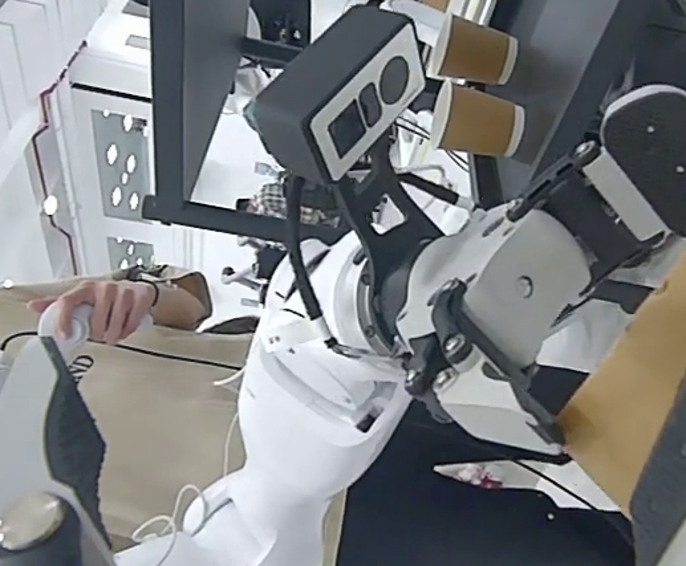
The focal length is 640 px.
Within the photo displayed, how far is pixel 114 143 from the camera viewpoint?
487.2 centimetres

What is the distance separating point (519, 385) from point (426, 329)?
41 mm

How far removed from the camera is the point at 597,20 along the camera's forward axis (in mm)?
472

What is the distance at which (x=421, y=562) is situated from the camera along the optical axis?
87.8cm

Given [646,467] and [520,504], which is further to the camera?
[520,504]

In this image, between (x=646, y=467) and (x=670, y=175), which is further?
(x=670, y=175)

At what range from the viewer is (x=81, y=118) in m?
4.80

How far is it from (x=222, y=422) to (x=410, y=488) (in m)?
0.27

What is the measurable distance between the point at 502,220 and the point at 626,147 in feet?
0.18

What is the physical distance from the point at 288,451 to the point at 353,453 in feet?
0.14

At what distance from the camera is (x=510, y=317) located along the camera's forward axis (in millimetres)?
231

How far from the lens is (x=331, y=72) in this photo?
0.23 m

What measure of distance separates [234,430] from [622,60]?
60.6 cm

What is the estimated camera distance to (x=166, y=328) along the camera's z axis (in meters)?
0.89

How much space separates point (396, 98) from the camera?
0.25 metres

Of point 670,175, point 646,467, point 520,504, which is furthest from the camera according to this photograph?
point 520,504

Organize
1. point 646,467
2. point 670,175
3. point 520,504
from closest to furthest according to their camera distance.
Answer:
point 646,467, point 670,175, point 520,504

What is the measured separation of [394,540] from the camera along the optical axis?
33.81 inches

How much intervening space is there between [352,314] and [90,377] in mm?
632

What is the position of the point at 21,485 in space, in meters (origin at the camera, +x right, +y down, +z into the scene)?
(-0.044, 0.029, 0.093)

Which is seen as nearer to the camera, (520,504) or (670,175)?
(670,175)

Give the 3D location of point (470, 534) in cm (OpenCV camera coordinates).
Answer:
(17.6, 36.7, 88.4)

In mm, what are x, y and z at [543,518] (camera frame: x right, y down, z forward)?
(293, 364, 921)
